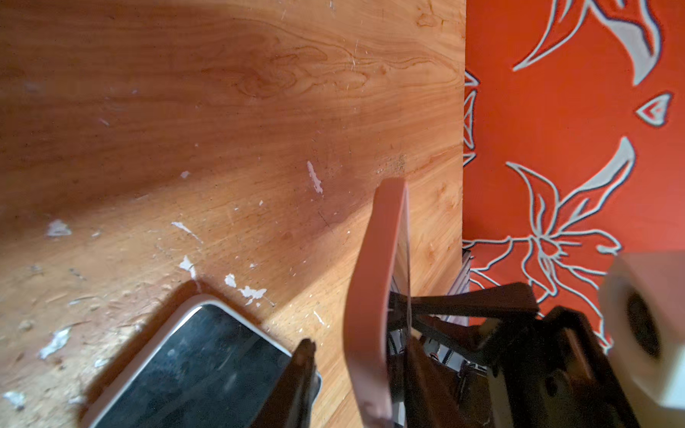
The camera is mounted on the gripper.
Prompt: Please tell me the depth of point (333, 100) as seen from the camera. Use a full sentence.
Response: Judging by eye, point (333, 100) is 211 mm from the camera.

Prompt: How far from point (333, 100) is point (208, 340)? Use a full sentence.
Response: The segment joining point (208, 340) and point (333, 100) has a length of 179 mm.

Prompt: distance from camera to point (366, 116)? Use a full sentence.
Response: The distance between the lens and point (366, 116) is 247 mm.

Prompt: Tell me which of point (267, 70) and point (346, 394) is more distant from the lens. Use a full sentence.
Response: Between point (267, 70) and point (346, 394), the object deeper in the scene is point (346, 394).

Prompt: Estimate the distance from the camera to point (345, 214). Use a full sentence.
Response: Point (345, 214) is at a depth of 244 mm.

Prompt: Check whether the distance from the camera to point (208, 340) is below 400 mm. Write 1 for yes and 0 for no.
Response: 1

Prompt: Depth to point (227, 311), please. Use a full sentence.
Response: The range from the camera to point (227, 311) is 156 mm.

